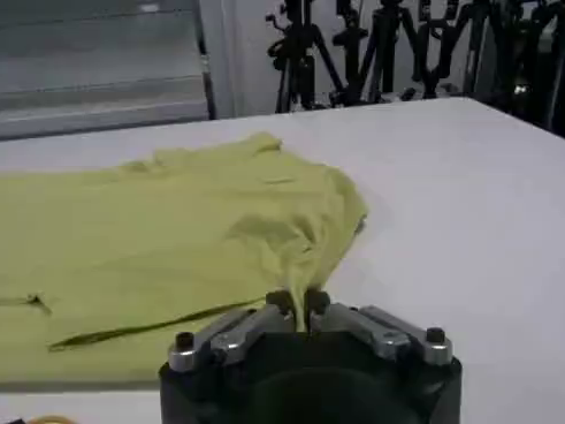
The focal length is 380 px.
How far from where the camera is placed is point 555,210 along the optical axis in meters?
0.27

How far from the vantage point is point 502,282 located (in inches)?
8.41

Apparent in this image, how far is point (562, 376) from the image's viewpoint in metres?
0.16

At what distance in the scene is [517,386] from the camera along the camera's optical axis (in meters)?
0.16

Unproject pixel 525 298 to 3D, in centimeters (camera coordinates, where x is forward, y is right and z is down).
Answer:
(20.2, 13.2, 4.7)

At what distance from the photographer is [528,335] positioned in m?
0.18

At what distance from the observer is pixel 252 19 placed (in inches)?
54.71

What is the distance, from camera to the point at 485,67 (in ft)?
3.72

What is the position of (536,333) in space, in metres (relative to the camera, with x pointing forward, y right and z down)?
(0.182, 0.125, 0.060)

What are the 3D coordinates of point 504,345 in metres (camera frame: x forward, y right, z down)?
(0.178, 0.106, 0.063)

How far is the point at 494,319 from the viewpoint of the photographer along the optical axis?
19.1 centimetres

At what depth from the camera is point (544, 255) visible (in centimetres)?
23.1
